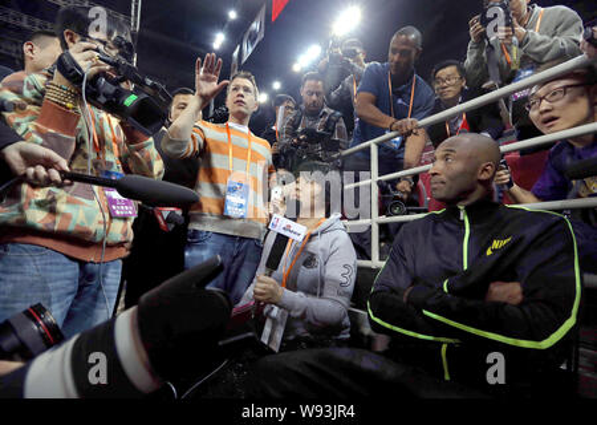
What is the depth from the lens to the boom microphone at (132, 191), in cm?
53.2
